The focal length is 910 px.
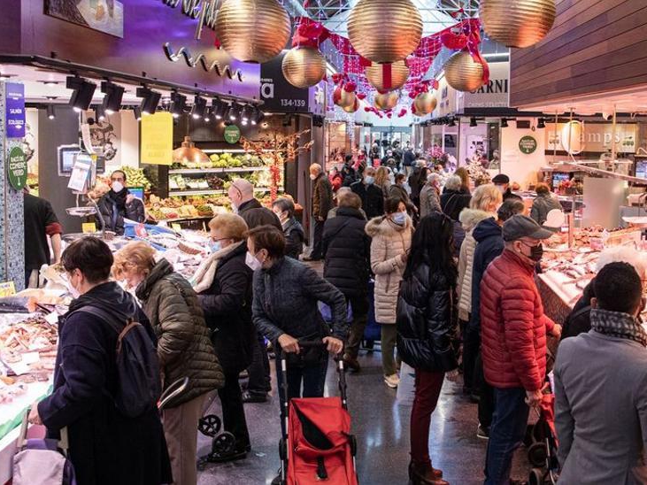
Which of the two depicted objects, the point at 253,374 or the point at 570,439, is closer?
the point at 570,439

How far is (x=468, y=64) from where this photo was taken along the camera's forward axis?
814cm

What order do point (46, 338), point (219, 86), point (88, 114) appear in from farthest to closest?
1. point (88, 114)
2. point (219, 86)
3. point (46, 338)

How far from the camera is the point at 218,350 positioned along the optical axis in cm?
589

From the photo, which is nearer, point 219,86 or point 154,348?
point 154,348

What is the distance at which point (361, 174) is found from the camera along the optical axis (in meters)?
20.0

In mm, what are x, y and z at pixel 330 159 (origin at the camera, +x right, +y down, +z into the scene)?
(223, -2620, 28876)

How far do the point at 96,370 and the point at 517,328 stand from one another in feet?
7.21

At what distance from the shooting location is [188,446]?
16.8ft

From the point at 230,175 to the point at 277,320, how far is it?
1109cm

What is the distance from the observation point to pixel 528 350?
4.78 metres

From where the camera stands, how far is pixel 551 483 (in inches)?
205

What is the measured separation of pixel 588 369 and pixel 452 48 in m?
5.79

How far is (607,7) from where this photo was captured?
736 cm

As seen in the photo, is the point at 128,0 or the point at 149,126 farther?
the point at 149,126

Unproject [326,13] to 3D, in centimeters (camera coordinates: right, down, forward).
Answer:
(12, -1005, 4006)

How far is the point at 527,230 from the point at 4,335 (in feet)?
10.1

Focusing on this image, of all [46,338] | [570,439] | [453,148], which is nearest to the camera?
[570,439]

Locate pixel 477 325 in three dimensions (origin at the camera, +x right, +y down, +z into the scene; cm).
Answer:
(108, 58, 637)

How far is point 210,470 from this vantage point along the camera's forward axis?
597 cm

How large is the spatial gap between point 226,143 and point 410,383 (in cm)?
1084

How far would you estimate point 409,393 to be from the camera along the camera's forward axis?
6705 mm

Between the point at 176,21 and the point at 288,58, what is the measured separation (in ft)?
8.04
